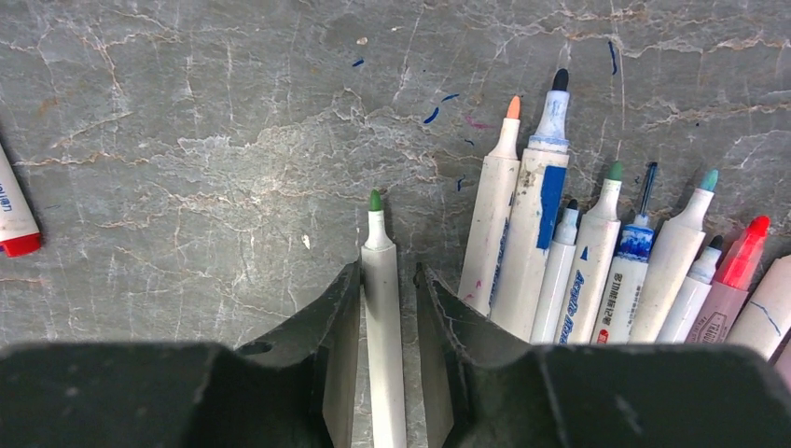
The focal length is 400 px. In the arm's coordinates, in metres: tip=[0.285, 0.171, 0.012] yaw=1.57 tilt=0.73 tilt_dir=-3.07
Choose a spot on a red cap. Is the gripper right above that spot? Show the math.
Red cap: pixel (31, 243)
Going straight down, the gripper lands at: (389, 270)
Offset right in the image ≈ -0.140 m
Offset up in the image ≈ 0.008 m
Image right, in the arm's axes = (cos(yaw), sin(yaw)) = (cos(1.57), sin(1.57)) = (0.001, 1.000)
Image up, in the arm's axes = (-sin(yaw), cos(yaw)) = (-1.000, 0.001)
Move = offset right · image right + offset up · image up = -0.140 · (0.001, 1.000) + 0.008 · (-1.000, 0.001) = (-0.008, -0.140) m
Target = tip + move = (0.285, 0.171) + (-0.008, -0.140) = (0.277, 0.031) m
Distance to move = √((-0.008)² + (-0.140)²) = 0.140 m
Lined up (within 0.02 m)? 0.140 ≥ 0.02, so no
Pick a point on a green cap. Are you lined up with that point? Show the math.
Green cap: pixel (374, 191)
Going straight down, the gripper lands at: (389, 270)
Offset right in the image ≈ -0.005 m
Offset up in the image ≈ 0.029 m
Image right, in the arm's axes = (cos(yaw), sin(yaw)) = (cos(1.57), sin(1.57)) = (0.001, 1.000)
Image up, in the arm's axes = (-sin(yaw), cos(yaw)) = (-1.000, 0.001)
Move = offset right · image right + offset up · image up = -0.005 · (0.001, 1.000) + 0.029 · (-1.000, 0.001) = (-0.029, -0.005) m
Target = tip + move = (0.285, 0.171) + (-0.029, -0.005) = (0.256, 0.166) m
Distance to move = √((-0.029)² + (-0.005)²) = 0.029 m
Lined up (within 0.02 m)? 0.029 ≥ 0.02, so no
